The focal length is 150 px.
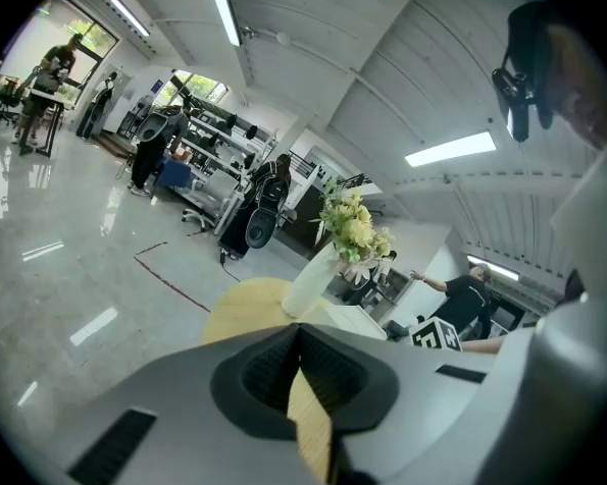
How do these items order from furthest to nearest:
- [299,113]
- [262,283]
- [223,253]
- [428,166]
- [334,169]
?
[334,169] > [299,113] > [428,166] > [223,253] > [262,283]

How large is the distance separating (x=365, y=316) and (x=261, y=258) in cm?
235.1

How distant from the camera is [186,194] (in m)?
2.132

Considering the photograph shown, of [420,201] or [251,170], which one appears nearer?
[251,170]

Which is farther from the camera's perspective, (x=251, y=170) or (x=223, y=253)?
(x=251, y=170)

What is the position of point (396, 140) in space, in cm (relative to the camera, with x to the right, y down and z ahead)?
(148.3, -163.2, 200.9)

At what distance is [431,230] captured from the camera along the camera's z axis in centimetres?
300.7

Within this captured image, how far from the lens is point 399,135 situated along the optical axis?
1874 mm

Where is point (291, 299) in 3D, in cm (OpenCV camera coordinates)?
(-2.8, 13.3, 34.6)

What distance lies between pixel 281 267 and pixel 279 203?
139.2cm

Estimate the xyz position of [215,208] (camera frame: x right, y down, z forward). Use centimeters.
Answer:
(-125.6, -50.3, 199.9)

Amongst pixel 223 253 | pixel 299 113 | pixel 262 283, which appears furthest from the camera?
pixel 299 113

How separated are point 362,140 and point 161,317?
363.2 centimetres

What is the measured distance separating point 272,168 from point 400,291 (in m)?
3.258

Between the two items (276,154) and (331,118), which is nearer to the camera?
(331,118)

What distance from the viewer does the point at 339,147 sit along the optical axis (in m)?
2.842

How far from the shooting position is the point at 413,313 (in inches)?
108.35

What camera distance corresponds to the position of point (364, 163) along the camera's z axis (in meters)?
2.968

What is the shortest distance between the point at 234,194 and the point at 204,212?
0.589 m

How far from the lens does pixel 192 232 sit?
1720 millimetres

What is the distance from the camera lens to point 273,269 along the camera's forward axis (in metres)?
2.497

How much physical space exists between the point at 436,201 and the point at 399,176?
2.900ft

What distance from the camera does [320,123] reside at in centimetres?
267.9
